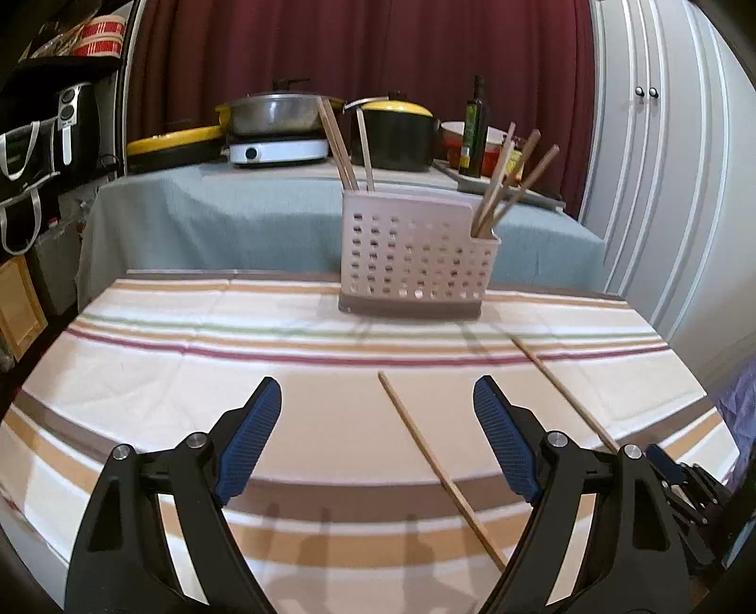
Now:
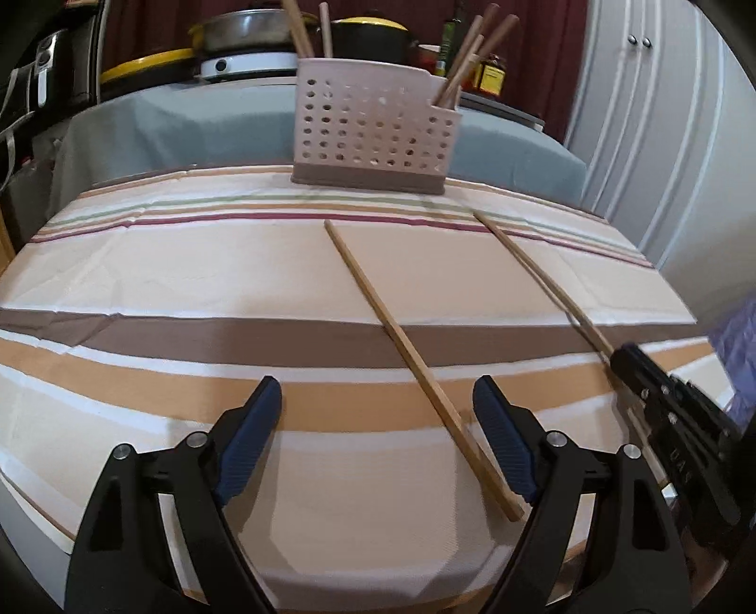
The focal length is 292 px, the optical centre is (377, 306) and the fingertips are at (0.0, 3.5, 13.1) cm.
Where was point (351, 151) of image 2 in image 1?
[397, 285]
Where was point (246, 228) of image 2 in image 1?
[306, 377]
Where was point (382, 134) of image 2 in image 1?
[425, 268]
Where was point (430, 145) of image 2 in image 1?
[469, 275]
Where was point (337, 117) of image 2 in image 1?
[383, 253]
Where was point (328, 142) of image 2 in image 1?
[375, 277]
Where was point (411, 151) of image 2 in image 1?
[452, 283]
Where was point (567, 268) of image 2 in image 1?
[588, 386]
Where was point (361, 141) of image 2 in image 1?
[406, 275]
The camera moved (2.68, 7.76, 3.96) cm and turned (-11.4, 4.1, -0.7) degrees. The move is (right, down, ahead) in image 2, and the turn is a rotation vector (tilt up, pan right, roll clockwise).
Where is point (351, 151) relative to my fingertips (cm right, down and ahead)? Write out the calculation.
In image 1: (397, 285)
Lens distortion: too large to triangulate
Depth by eye ≈ 28.1 cm
Right of the camera ≈ -2.8 cm
Down from the camera ≈ -16.6 cm
From the fingertips = (right, down, depth) - fingertips = (-2.8, -16.6, 28.1) - (0.0, 3.5, 13.1) = (-2.8, -20.1, 15.0) cm
Is that point where the fingertips would close? no
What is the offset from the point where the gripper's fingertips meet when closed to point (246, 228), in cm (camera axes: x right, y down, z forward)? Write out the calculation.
In image 1: (306, 377)
Lens distortion: too large to triangulate
Depth by eye ≈ 22.0 cm
Right of the camera ≈ -10.9 cm
Down from the camera ≈ -6.5 cm
From the fingertips = (right, down, depth) - fingertips = (-10.9, -6.5, 22.0) - (0.0, 3.5, 13.1) = (-10.9, -10.0, 8.9) cm
Is that point where the fingertips would close? no
